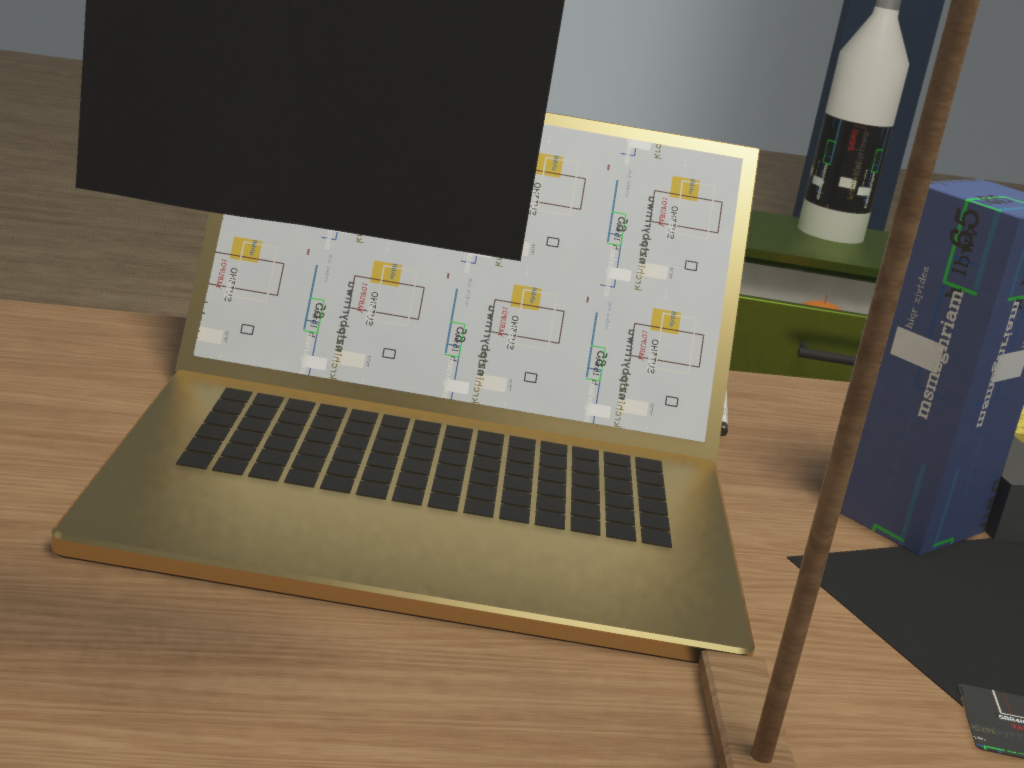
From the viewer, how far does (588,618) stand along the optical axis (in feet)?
2.175

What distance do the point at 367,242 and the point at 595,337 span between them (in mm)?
153

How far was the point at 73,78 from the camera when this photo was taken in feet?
14.876

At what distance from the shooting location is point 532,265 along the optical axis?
884mm

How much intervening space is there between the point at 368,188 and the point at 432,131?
1.17 inches

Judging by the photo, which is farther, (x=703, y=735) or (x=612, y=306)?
(x=612, y=306)

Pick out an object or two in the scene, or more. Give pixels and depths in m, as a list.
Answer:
- laptop [462,412]: 0.864 m

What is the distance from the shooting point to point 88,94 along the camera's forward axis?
0.479m

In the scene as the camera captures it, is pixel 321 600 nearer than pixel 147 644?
No

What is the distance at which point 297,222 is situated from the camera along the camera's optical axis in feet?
1.614

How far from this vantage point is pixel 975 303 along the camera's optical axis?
0.765 m

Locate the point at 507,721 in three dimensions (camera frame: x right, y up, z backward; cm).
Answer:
(-0.2, -14.2, -59.6)

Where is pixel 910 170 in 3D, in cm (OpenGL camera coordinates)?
(13.8, 7.4, -49.1)

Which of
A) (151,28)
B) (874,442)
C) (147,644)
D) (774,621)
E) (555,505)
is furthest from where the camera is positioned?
(874,442)

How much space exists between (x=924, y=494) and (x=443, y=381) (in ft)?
0.950

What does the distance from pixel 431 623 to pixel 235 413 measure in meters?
0.217

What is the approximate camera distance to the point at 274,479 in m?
0.742

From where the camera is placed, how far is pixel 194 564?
65.6cm
